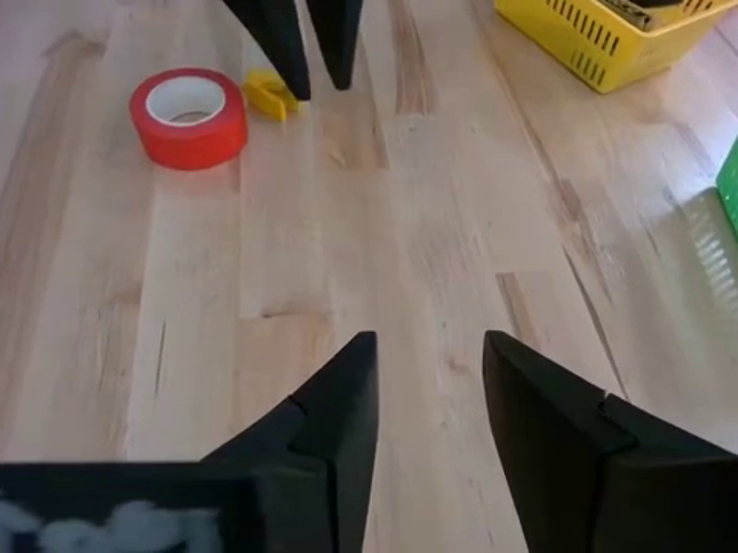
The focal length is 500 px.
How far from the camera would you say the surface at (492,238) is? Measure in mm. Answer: Maybe 275 millimeters.
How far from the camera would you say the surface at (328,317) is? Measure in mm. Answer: Maybe 244 millimeters.
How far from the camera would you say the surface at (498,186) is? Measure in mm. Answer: Maybe 297 millimeters.
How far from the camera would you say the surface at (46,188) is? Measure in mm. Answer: Maybe 276 millimeters.
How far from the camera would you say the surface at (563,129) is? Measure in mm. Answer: Maybe 328 millimeters.
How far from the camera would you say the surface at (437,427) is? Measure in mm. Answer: Maybe 218 millimeters.
